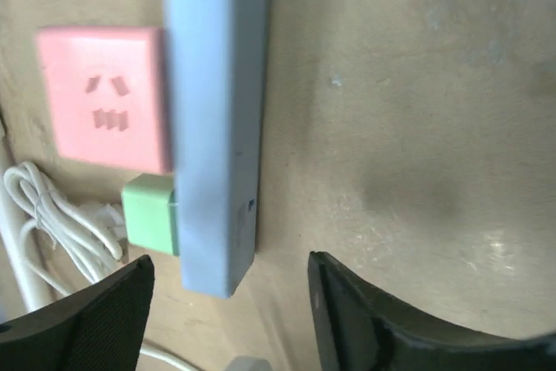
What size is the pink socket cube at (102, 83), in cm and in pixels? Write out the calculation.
True size ≈ 5.7 cm
Edges: (99, 26), (108, 165)
Apparent size = √((108 − 99)² + (165 − 26)²) = 139 px
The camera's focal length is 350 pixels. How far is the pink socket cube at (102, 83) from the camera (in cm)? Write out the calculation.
Distance = focal length × true size / apparent size = 350 × 5.7 / 139 = 14.4 cm
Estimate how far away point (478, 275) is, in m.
0.15
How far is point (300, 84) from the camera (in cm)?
16.4
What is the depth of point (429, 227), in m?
0.16
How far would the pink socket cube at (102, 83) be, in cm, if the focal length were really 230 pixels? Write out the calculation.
Distance = focal length × true size / apparent size = 230 × 5.7 / 139 = 9.4 cm
